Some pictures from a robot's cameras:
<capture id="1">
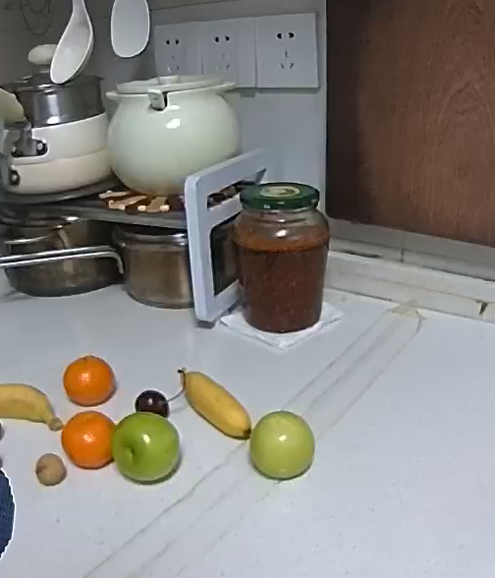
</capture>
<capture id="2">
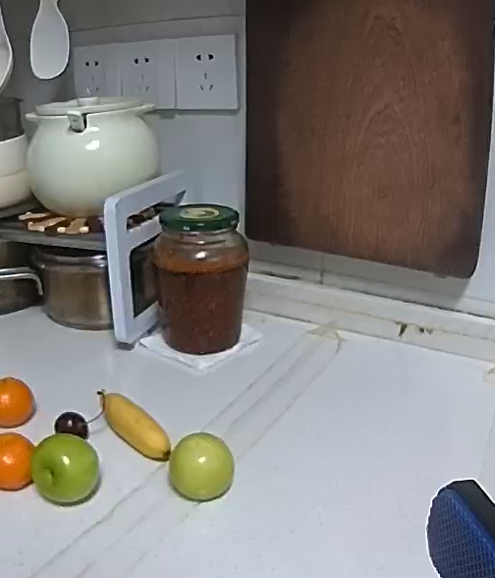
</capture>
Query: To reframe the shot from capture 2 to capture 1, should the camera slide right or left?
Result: left
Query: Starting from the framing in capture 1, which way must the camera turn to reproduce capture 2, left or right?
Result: right
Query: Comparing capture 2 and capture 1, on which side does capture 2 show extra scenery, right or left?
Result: right
